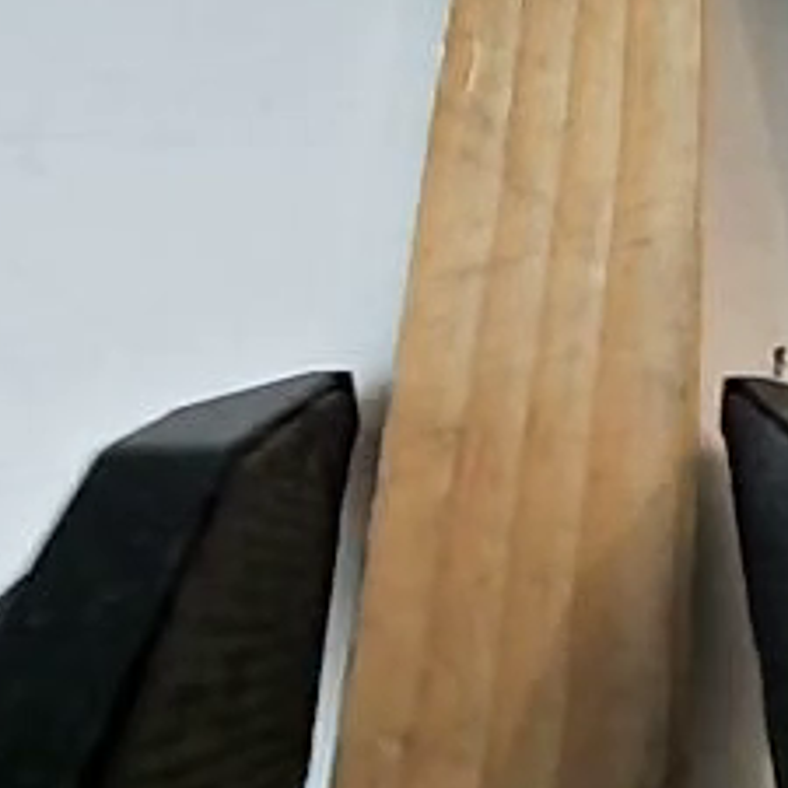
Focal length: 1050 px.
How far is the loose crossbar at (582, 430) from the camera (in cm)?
9.1
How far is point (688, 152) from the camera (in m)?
0.101
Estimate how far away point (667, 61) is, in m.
0.104
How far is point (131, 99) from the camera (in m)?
0.108
